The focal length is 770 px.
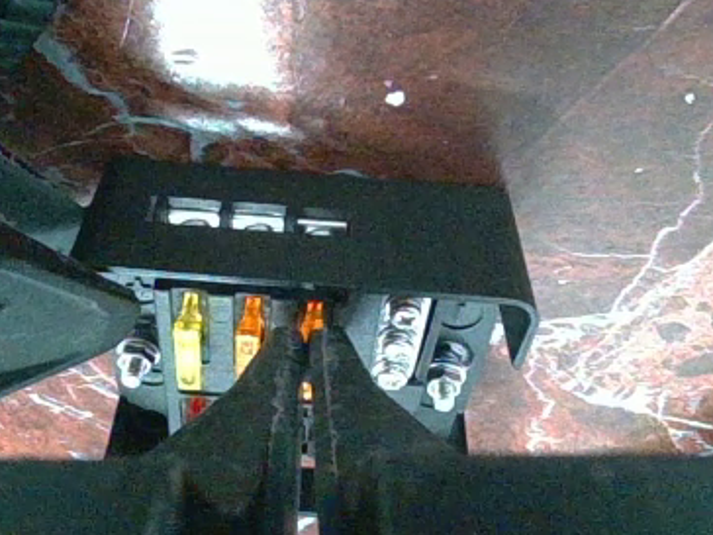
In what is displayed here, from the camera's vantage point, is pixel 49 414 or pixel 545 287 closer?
pixel 545 287

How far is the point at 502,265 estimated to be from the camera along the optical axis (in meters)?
0.145

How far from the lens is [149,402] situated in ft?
0.641

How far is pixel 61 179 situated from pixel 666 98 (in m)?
0.123

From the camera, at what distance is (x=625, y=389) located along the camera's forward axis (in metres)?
0.210

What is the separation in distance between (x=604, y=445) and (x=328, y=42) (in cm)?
15.2

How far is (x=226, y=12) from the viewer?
13.3 cm

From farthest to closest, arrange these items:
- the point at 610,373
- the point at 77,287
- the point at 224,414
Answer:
the point at 610,373, the point at 77,287, the point at 224,414

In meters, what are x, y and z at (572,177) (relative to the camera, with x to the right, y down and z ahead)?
(0.044, -0.019, 0.159)

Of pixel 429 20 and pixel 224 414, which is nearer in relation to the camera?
pixel 224 414

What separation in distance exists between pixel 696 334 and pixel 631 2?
0.094 m

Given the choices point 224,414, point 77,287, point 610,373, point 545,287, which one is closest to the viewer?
point 224,414

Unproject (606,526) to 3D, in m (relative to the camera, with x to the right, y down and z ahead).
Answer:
(0.010, 0.011, 0.033)

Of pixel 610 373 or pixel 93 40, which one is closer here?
pixel 93 40

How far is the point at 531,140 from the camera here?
0.153 metres

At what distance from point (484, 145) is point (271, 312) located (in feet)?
0.175

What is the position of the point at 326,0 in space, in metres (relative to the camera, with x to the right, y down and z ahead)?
(-0.005, -0.046, 0.132)

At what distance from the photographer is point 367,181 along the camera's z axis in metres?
0.157

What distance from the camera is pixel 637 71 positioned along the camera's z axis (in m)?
0.141

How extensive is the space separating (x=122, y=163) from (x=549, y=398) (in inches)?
5.10

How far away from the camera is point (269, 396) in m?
0.102

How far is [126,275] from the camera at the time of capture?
137 millimetres

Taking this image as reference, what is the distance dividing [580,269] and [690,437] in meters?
0.081
